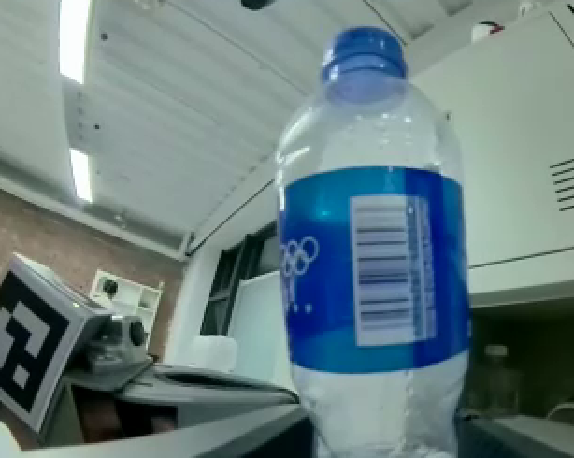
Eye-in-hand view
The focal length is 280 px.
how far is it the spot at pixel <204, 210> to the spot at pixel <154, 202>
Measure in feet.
2.3 feet.
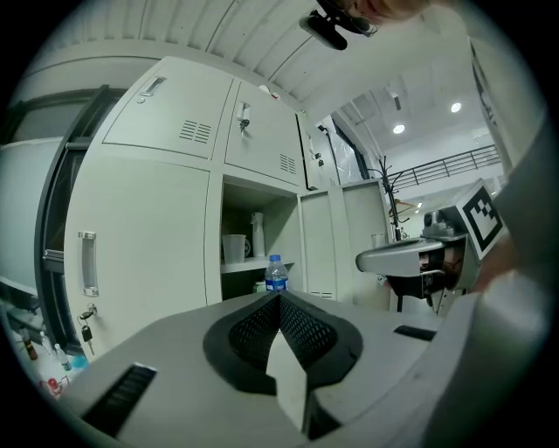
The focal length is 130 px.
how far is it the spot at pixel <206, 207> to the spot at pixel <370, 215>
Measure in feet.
1.3 feet.
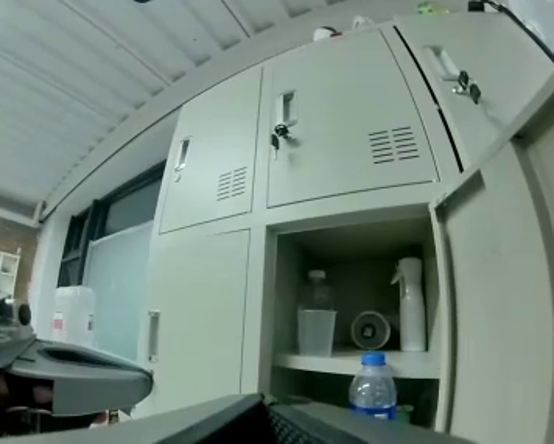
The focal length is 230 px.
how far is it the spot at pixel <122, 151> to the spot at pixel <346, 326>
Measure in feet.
7.6 feet.
